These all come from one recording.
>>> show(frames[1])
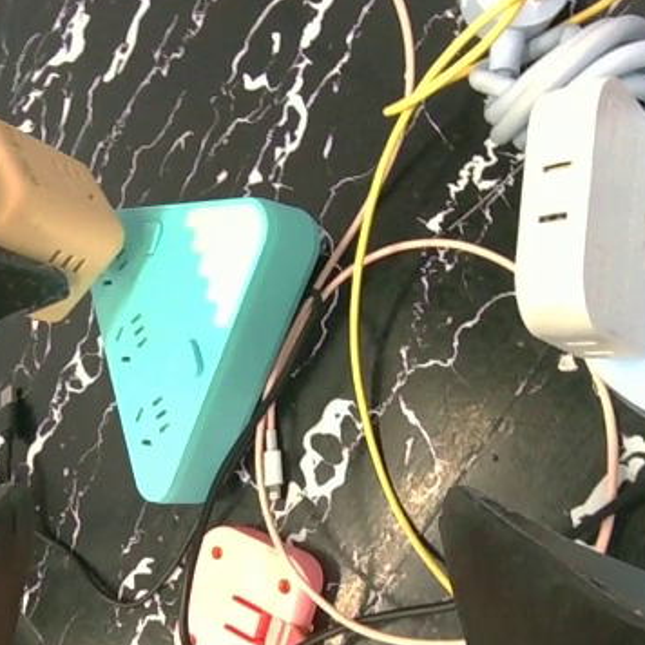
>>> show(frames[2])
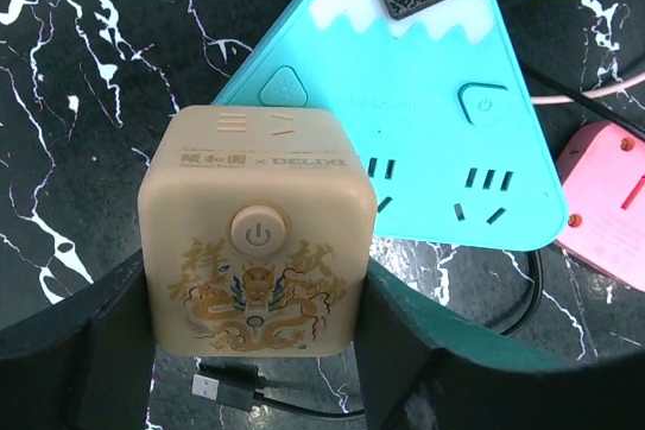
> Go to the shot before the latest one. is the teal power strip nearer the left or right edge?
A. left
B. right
A
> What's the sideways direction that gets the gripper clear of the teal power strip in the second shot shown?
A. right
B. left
B
